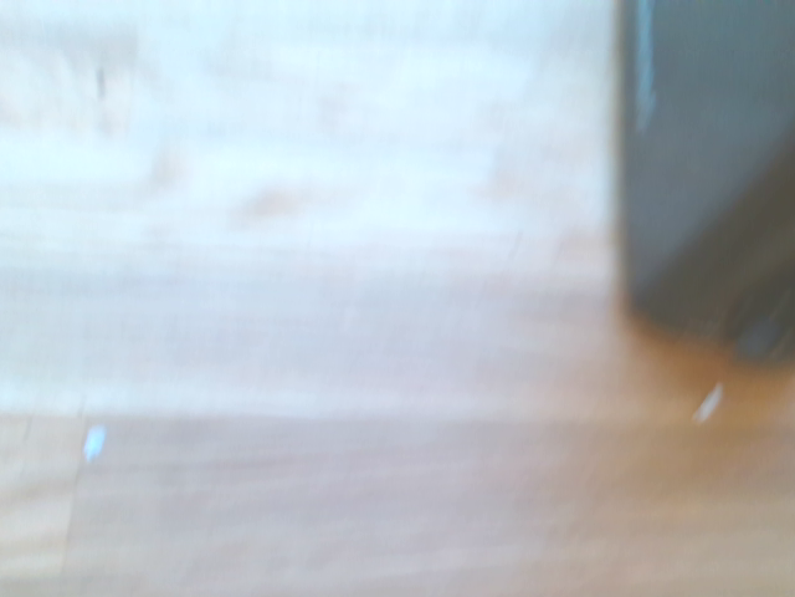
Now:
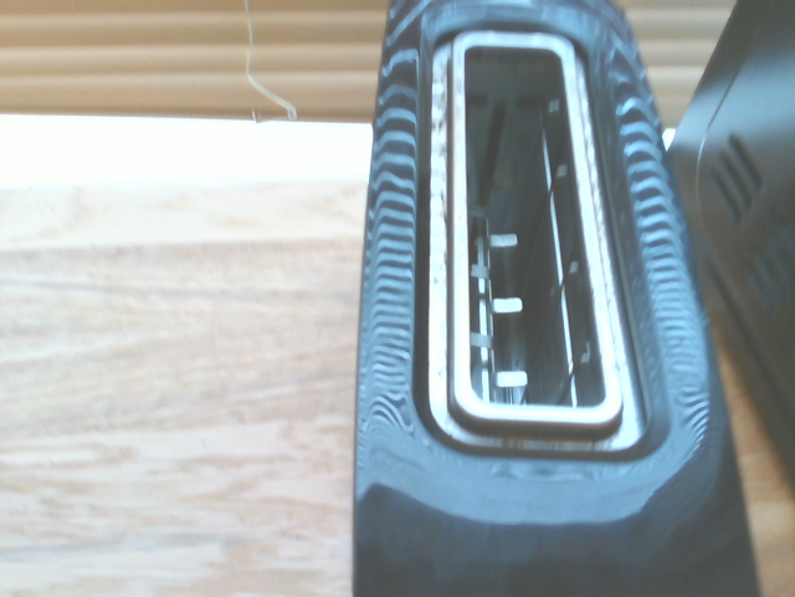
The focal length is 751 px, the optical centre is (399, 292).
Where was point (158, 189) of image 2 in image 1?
out of view
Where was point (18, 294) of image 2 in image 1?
out of view
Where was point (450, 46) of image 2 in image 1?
out of view
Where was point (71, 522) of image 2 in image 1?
[347, 127]
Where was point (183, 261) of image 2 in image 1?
out of view
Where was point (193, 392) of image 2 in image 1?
[445, 30]
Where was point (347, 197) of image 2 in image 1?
out of view
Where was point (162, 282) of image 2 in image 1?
out of view
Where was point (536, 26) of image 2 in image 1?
out of view
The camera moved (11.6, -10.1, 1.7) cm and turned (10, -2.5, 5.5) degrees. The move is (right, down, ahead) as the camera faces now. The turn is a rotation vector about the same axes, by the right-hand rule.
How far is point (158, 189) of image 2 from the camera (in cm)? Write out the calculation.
In image 1: out of view, so can't triangulate
Depth ~ 39.0 cm
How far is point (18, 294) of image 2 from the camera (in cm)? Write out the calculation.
In image 1: out of view, so can't triangulate
Depth ~ 35.2 cm
